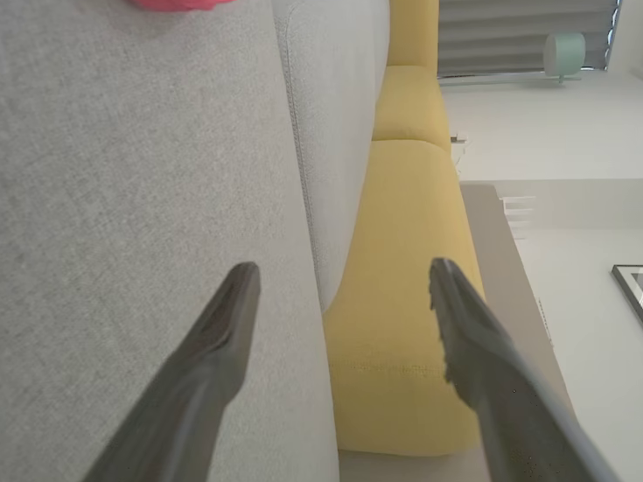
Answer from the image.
> So how far away from us is point [221, 244] in this picture, in feet? Tell me briefly.
Roughly 0.8 feet from the viewpoint.
> So how far away from us is point [589, 169] in this picture, in feet? Tell me briefly.
Roughly 6.5 feet from the viewpoint.
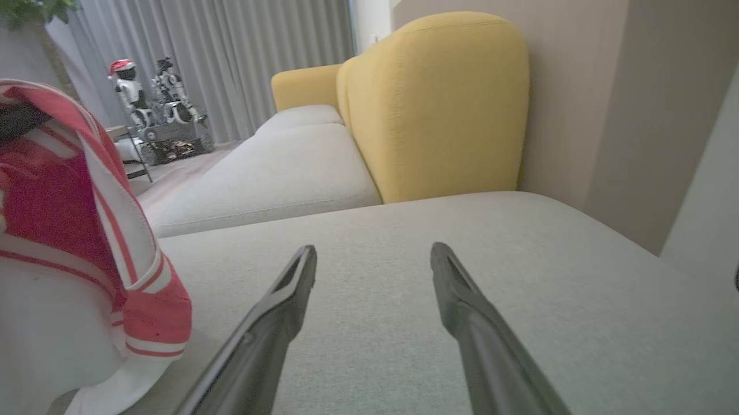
> So how far away from us is point [148, 34] in this picture, in feet? Tell me briefly.
Roughly 9.8 feet from the viewpoint.
> So how far away from us is point [174, 252] in this picture, in feet? Tell me briefly.
Roughly 1.4 feet from the viewpoint.
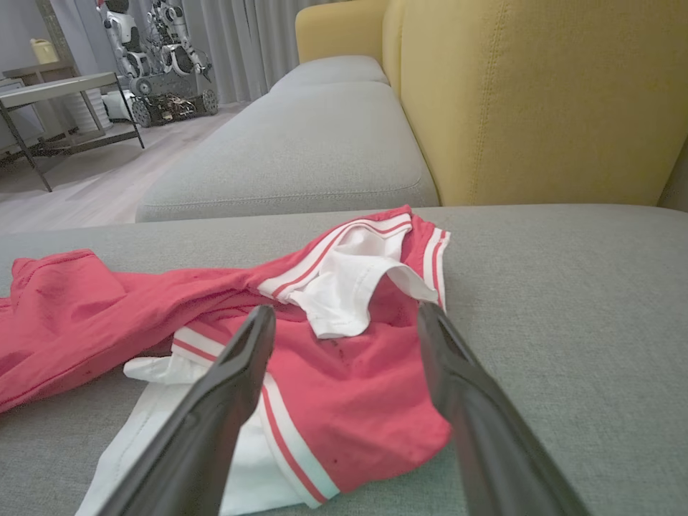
> So how far away from us is the yellow backrest @ [547, 94] in this picture, in feet? Tell me briefly.
Roughly 1.5 feet from the viewpoint.
> So how far away from us is the table @ [25, 94] in this picture, in feet? Tell me briefly.
Roughly 5.5 feet from the viewpoint.
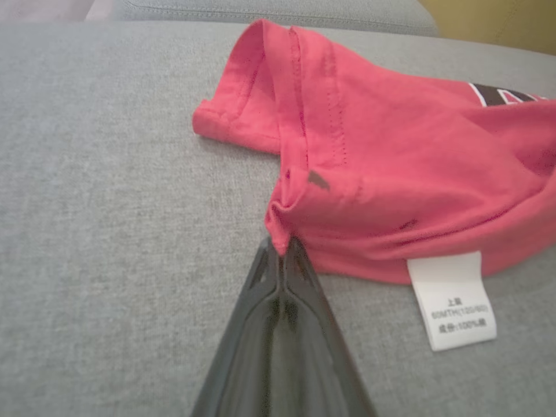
> So how far away from us is the white care label @ [454, 301] in this picture, in feet? Tell me briefly.
Roughly 0.3 feet from the viewpoint.
> So how far away from us is point [286, 77] in this picture, in feet? Tell me briefly.
Roughly 0.4 feet from the viewpoint.
